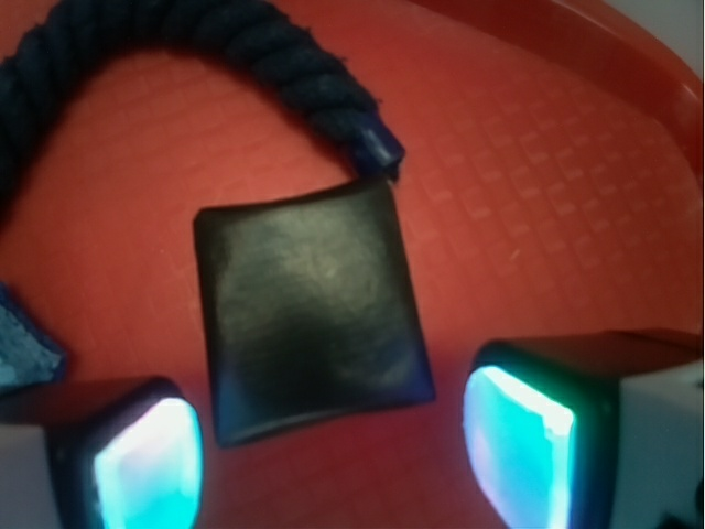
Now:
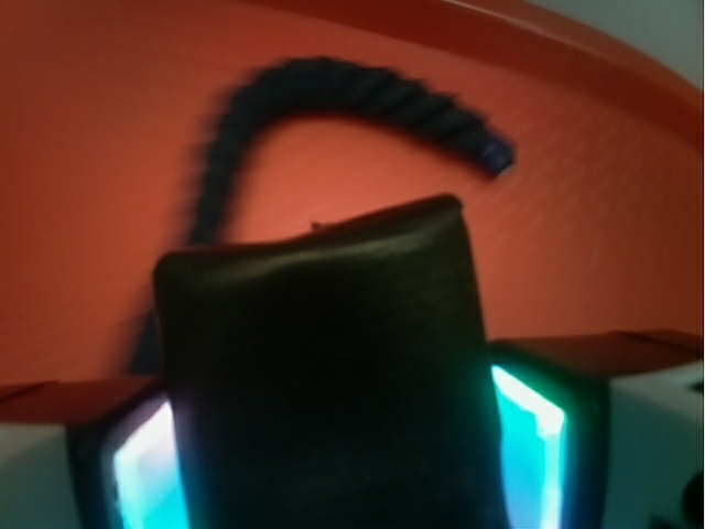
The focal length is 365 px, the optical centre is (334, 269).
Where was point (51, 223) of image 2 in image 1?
out of view
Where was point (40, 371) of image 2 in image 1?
out of view
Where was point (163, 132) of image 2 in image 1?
out of view
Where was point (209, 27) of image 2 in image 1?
out of view
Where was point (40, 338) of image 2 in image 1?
out of view
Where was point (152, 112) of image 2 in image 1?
out of view
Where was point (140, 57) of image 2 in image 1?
out of view
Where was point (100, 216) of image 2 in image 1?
out of view
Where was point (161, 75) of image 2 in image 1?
out of view
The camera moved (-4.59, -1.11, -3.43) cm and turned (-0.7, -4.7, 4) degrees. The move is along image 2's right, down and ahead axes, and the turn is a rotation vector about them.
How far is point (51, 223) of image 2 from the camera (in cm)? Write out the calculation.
Match in image 1: out of view, so can't triangulate
Depth ≈ 13.4 cm
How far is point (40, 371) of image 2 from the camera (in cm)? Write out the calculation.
Match in image 1: out of view, so can't triangulate
Depth ≈ 13.0 cm
